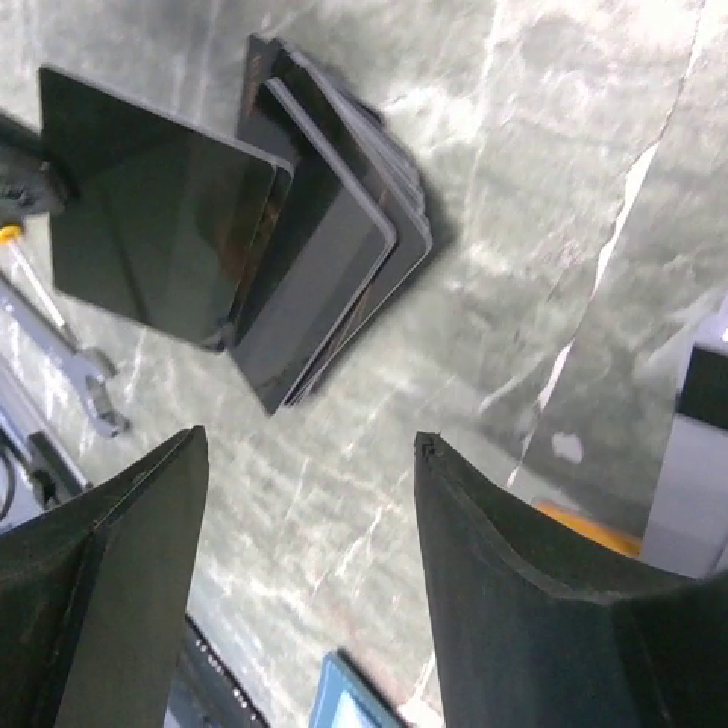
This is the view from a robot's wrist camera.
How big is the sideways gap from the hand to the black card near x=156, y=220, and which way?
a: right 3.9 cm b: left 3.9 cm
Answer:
b
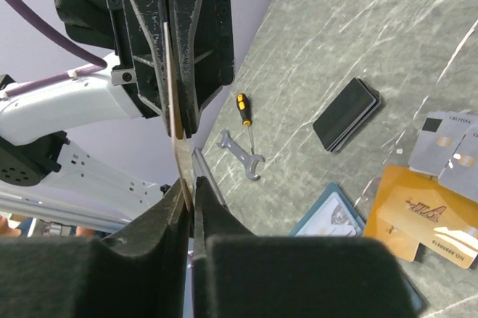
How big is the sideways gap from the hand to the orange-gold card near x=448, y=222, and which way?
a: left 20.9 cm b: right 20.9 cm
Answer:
b
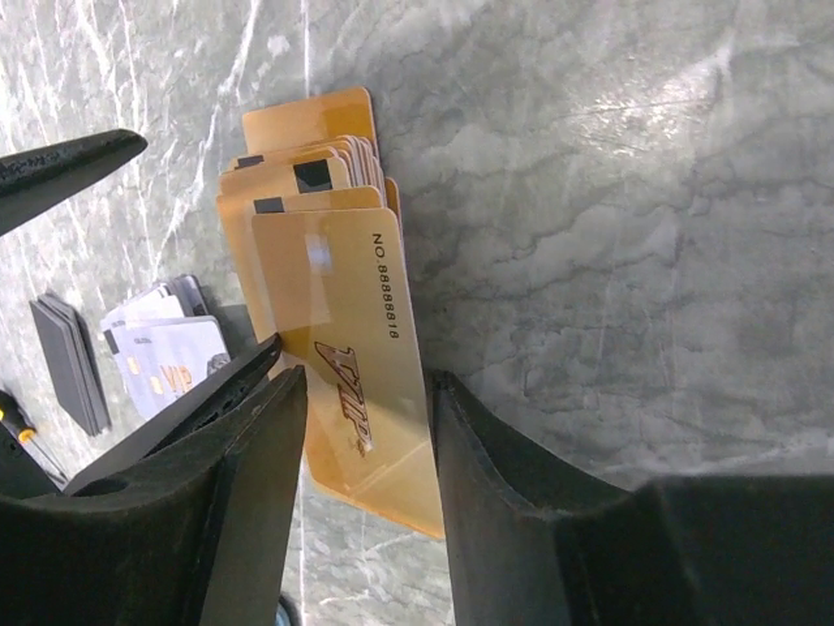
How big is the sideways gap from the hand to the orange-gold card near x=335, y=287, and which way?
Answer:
Left 0.8 cm.
